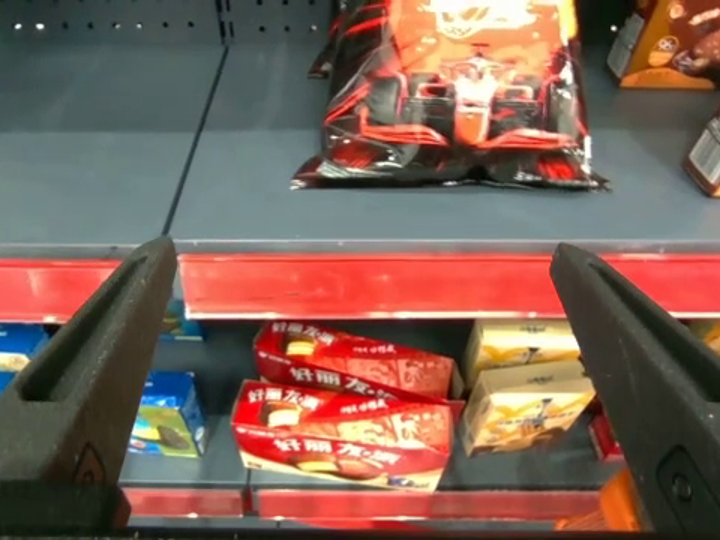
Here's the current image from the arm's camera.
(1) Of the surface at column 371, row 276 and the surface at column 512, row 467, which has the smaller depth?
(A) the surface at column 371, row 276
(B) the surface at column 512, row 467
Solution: (A) the surface at column 371, row 276
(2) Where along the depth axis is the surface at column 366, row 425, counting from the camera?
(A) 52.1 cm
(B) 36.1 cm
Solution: (A) 52.1 cm
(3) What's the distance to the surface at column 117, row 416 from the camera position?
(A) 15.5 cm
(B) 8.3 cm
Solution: (B) 8.3 cm
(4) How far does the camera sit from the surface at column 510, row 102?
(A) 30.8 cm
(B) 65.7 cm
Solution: (A) 30.8 cm
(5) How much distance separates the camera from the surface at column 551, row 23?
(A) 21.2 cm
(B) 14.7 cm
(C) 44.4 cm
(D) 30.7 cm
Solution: (D) 30.7 cm
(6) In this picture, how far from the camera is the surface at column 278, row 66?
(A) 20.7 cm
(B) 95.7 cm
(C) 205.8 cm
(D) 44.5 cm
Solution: (D) 44.5 cm
